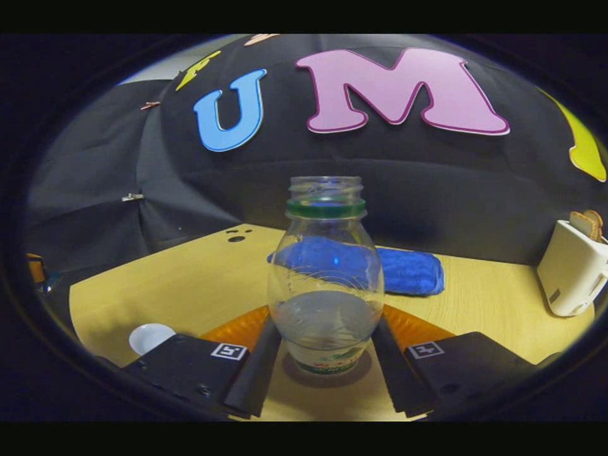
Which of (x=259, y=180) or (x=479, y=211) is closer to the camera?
(x=479, y=211)

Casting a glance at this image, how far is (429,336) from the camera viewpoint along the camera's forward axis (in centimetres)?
7.5

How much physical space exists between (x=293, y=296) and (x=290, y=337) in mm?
32

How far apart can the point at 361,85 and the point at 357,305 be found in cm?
41.8

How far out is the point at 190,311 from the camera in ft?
0.84

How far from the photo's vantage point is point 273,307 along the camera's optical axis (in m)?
0.10

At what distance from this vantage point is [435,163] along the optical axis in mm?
298

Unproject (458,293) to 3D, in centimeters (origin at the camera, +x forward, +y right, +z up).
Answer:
(23.8, 24.7, -12.0)

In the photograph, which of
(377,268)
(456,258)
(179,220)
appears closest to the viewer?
(377,268)

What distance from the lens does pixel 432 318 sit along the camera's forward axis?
205 mm

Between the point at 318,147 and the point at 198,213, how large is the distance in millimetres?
525

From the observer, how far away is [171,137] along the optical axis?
54.3 cm

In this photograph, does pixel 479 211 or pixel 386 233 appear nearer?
pixel 479 211

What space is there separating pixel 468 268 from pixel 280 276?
0.40 metres

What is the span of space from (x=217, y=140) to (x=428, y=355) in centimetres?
66.1

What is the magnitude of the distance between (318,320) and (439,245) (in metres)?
0.41

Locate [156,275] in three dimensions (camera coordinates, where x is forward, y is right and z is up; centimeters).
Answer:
(37.9, -36.1, -12.5)

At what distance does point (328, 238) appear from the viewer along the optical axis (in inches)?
3.45

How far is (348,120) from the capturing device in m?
0.34

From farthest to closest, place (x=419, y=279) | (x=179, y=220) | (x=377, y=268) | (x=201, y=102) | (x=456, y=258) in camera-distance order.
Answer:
(x=179, y=220)
(x=201, y=102)
(x=456, y=258)
(x=419, y=279)
(x=377, y=268)

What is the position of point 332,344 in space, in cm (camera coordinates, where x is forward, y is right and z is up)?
(9.1, 1.3, -7.1)

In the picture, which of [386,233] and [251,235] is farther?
[251,235]

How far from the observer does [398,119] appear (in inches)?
11.48
